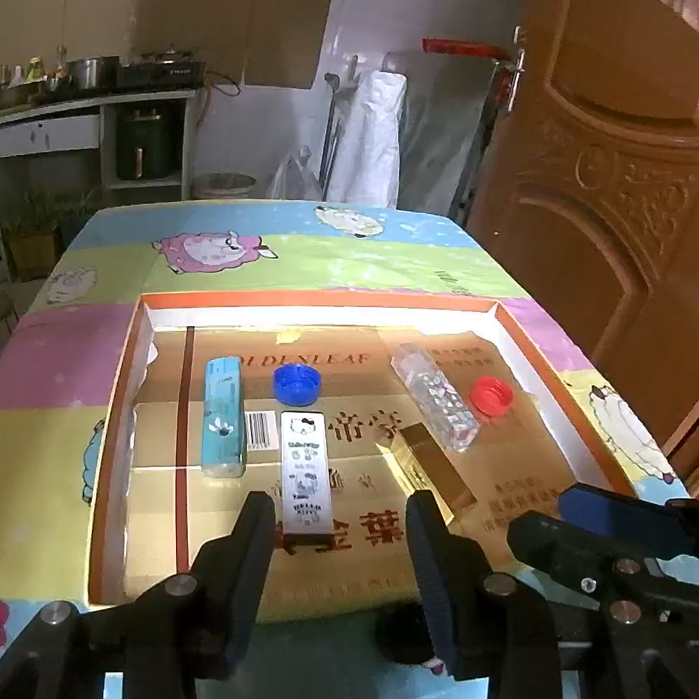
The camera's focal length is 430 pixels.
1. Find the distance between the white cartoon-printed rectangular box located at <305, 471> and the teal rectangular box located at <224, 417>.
Approximately 0.055 m
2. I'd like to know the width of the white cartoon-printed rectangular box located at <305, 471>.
Approximately 0.025 m
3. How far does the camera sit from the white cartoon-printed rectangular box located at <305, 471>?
Approximately 0.219 m
